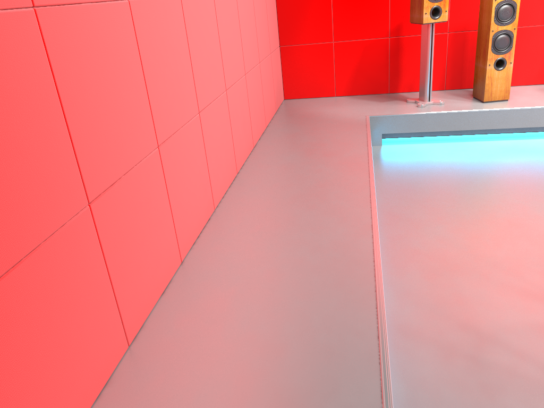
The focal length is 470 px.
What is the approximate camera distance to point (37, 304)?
42.4 inches

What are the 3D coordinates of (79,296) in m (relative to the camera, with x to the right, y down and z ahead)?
(-0.50, 0.24, 1.24)

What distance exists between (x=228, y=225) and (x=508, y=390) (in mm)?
1293

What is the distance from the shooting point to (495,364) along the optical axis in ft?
5.30

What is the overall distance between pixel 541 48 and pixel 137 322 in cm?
412

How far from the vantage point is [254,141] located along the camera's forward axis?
3.31 metres

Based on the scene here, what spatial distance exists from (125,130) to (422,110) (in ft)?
9.43

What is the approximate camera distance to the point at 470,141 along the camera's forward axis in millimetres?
3745

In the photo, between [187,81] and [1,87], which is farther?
[187,81]

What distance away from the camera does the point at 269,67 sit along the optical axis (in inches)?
154

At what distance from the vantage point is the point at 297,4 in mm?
4229

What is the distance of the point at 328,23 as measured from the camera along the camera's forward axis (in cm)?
425

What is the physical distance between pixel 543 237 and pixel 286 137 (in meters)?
1.78

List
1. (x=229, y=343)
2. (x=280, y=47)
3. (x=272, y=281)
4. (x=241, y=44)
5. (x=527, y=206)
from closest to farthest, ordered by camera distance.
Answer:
1. (x=229, y=343)
2. (x=272, y=281)
3. (x=527, y=206)
4. (x=241, y=44)
5. (x=280, y=47)

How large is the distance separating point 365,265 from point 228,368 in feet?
2.27

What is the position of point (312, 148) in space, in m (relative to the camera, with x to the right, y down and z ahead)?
(0.27, -0.37, 3.15)

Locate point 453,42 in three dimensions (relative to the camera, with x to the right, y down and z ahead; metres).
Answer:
(1.60, -1.42, 4.15)

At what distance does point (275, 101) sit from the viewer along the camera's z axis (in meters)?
4.17

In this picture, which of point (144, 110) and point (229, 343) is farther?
point (144, 110)

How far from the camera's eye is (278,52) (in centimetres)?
435

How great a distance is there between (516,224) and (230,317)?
66.7 inches

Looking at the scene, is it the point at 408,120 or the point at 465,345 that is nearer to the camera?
the point at 465,345

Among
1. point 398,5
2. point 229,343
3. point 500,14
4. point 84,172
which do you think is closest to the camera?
point 84,172
